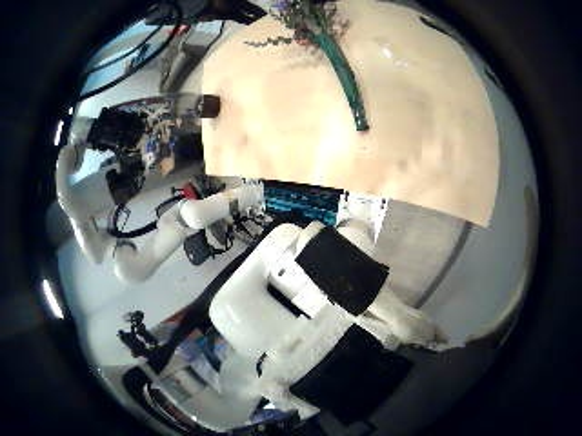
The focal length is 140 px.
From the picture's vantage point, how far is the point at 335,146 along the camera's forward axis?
1.048 feet

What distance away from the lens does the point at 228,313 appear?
0.455ft

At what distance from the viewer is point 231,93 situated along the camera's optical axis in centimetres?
43.3

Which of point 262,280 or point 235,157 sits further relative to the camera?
point 235,157

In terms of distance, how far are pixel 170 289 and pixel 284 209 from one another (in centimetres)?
175.3

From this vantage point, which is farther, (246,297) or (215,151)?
(215,151)

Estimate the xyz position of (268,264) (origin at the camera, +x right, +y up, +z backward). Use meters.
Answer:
(-0.026, -0.071, -0.187)

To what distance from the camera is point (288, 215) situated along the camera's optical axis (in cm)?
53.6

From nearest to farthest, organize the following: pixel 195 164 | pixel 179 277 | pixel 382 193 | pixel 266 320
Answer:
pixel 266 320
pixel 382 193
pixel 179 277
pixel 195 164

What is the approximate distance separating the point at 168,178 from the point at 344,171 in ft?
9.92

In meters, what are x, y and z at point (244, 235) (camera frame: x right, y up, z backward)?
(-0.710, -0.353, -2.250)

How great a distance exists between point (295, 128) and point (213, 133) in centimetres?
48.9

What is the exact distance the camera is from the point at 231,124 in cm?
49.5

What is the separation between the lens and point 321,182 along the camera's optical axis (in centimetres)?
38.2

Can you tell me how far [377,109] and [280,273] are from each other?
0.39 metres

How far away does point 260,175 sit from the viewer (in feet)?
1.66

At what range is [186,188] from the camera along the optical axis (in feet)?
5.65
